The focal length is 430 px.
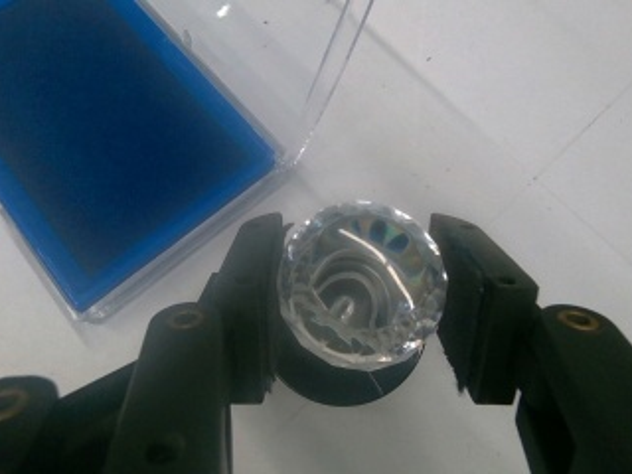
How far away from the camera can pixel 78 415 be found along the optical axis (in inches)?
2.46

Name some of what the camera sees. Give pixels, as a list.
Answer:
- clear faceted knob [362, 283]

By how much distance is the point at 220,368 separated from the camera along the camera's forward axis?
61 mm

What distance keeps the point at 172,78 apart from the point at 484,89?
0.129 m

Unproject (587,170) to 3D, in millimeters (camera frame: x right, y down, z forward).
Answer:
(111, -27, 173)

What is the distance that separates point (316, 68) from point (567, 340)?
0.153 m

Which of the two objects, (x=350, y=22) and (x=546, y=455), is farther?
(x=350, y=22)

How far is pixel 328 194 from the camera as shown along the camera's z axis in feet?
0.544

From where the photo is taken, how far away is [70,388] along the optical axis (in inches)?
5.58

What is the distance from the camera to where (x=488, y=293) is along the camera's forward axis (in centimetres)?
7.6

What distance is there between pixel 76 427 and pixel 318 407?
93 mm

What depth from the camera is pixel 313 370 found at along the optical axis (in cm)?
10.2

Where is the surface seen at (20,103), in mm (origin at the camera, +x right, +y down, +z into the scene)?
(-108, -49, 158)

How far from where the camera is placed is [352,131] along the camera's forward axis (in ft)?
0.574

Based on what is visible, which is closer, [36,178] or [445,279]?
[445,279]

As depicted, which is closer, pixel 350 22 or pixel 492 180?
pixel 492 180

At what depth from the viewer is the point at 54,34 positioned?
167 mm

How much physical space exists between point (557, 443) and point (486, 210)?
116mm
